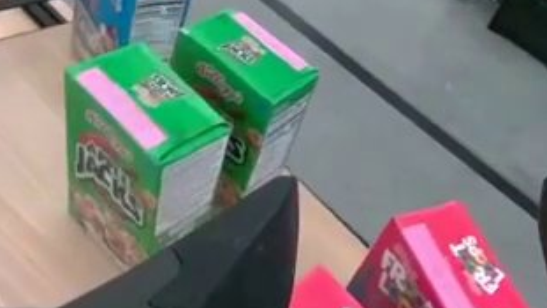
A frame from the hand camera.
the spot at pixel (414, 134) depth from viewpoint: 212.5 centimetres
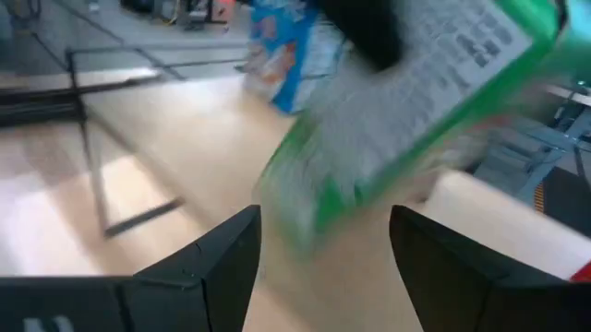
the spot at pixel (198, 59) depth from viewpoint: 331.0 centimetres
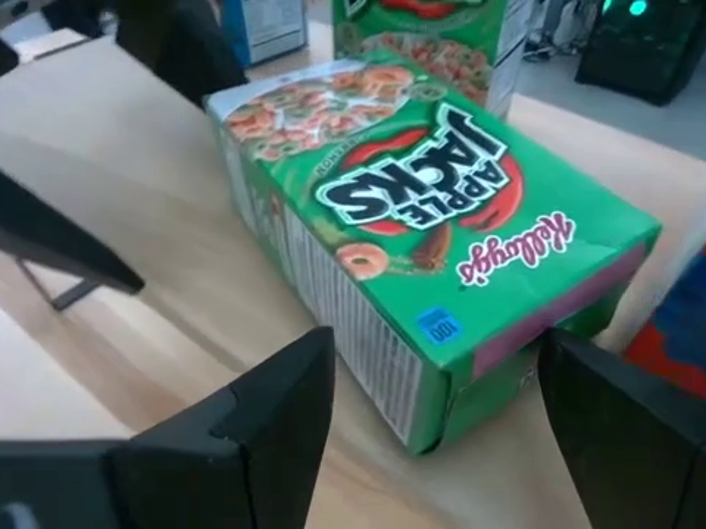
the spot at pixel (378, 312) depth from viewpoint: 9.9 centimetres
